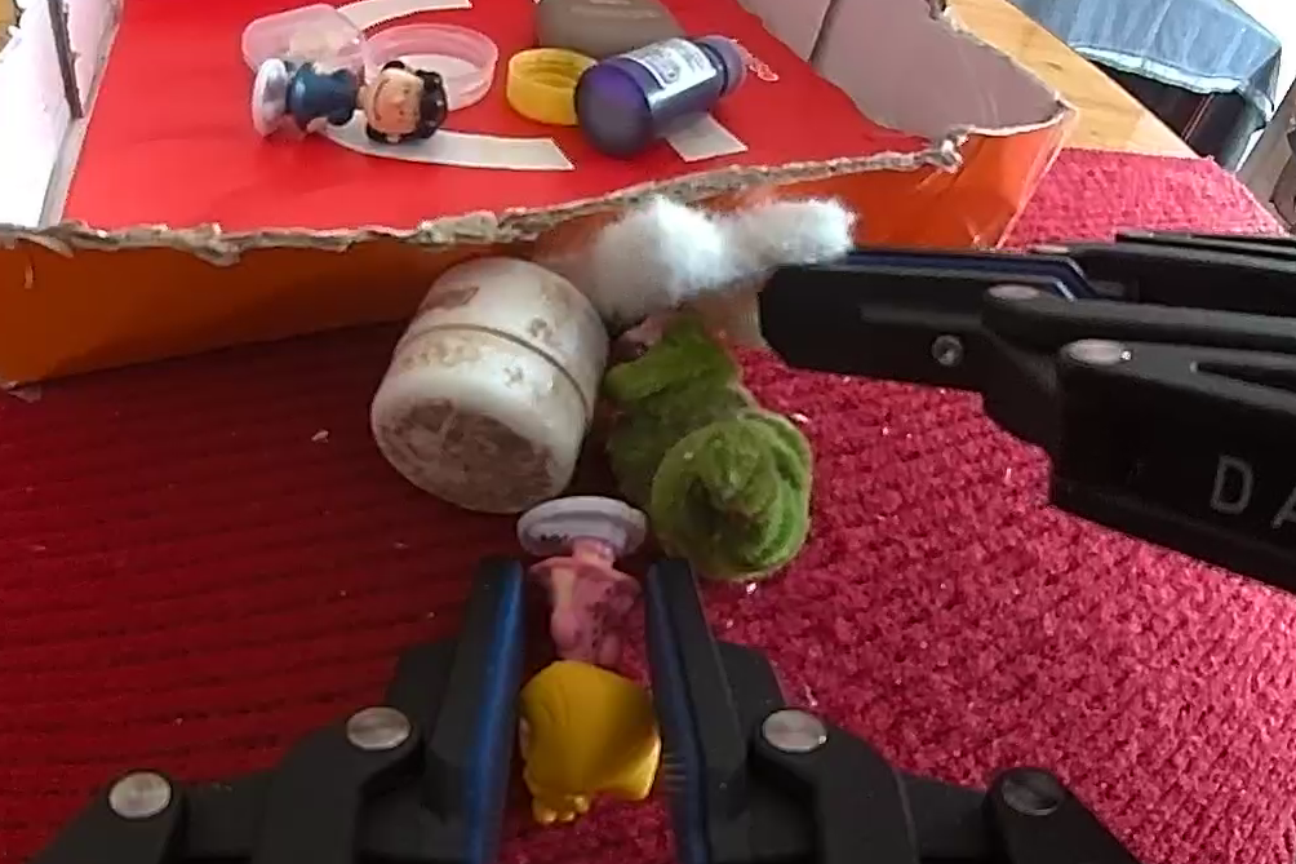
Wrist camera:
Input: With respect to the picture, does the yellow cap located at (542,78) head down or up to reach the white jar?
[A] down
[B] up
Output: A
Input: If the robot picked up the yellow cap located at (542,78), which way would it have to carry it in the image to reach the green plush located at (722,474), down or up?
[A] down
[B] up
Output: A
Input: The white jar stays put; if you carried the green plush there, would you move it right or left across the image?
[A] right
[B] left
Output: B
